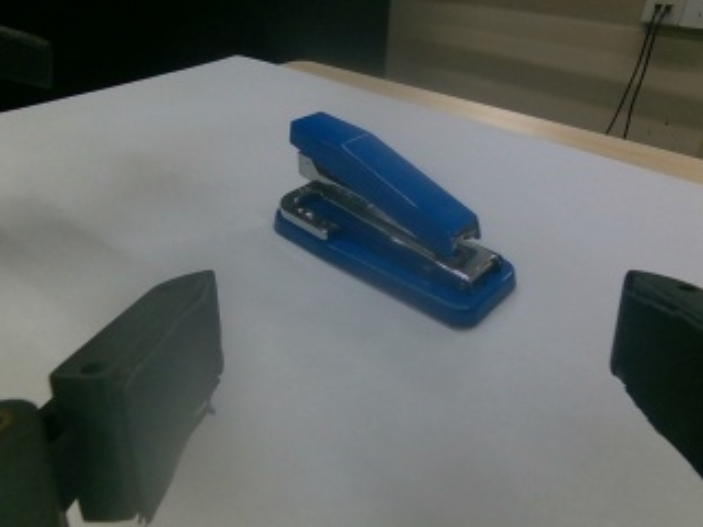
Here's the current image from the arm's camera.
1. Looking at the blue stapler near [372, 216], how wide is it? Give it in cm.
roughly 6cm
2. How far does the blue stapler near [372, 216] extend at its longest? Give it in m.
roughly 0.13m
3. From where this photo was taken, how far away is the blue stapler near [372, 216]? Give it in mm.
roughly 239mm
